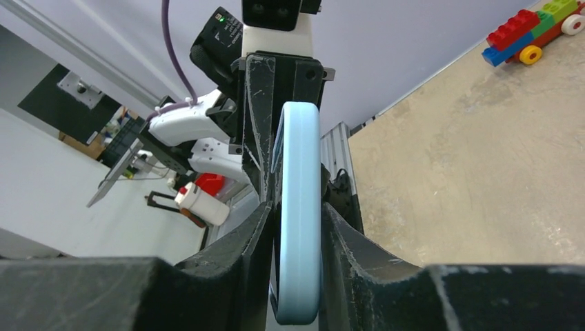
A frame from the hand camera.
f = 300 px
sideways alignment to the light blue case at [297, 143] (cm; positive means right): 0.2
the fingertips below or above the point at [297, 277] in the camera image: above
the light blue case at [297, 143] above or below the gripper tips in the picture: above
